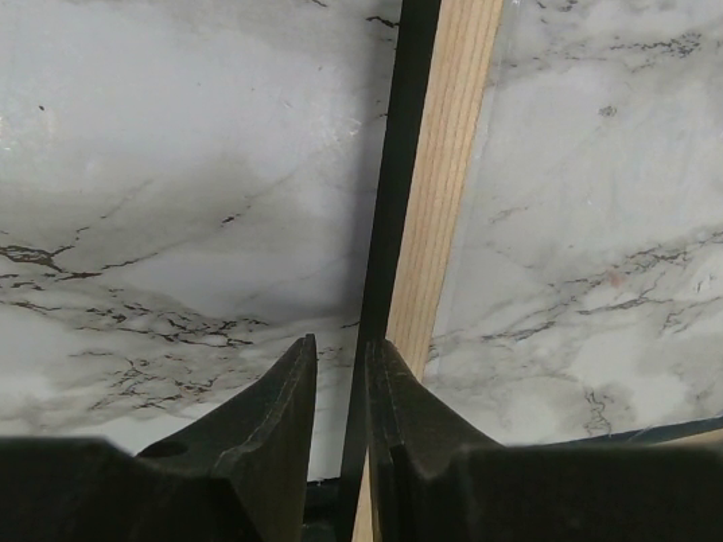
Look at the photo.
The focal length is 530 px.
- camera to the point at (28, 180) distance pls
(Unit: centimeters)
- about 12cm
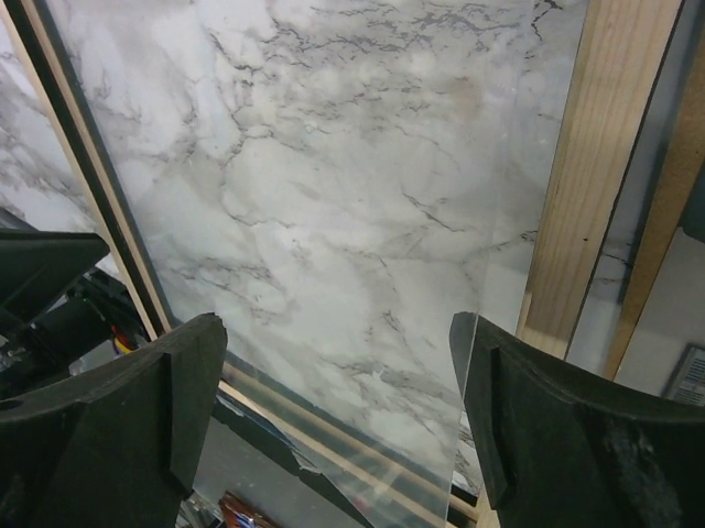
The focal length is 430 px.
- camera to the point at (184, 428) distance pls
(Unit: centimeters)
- about 11cm
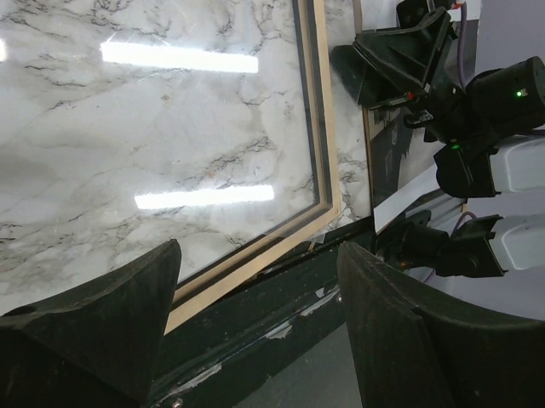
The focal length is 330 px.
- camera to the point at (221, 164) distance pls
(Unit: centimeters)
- about 28cm
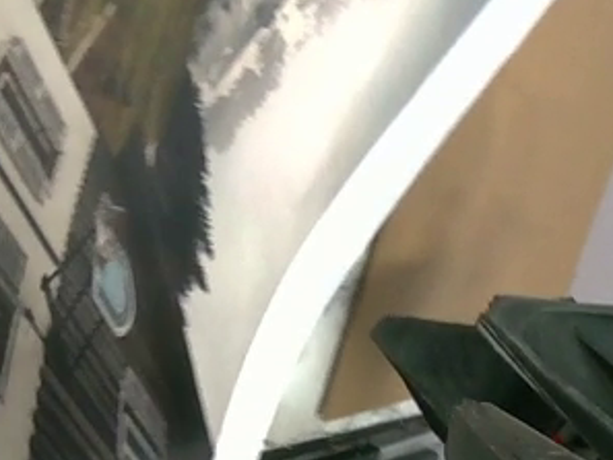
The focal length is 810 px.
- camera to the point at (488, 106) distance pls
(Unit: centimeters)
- about 45cm
